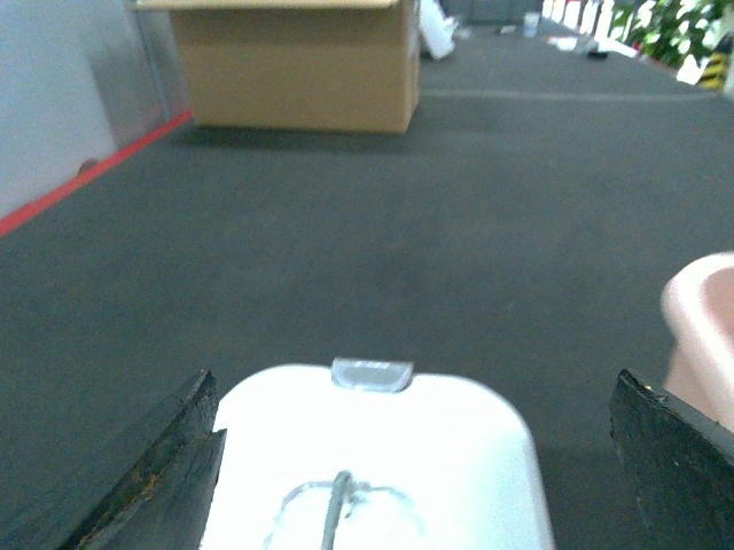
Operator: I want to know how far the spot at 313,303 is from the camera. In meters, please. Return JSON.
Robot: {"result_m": 0.48}
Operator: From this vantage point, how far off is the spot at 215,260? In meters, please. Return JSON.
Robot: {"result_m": 0.56}
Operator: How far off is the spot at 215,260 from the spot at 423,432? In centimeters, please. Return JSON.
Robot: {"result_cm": 34}
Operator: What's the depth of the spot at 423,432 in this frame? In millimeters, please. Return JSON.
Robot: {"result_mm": 337}
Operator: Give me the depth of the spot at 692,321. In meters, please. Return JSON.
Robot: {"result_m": 0.21}
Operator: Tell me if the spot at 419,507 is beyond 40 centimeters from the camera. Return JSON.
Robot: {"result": false}
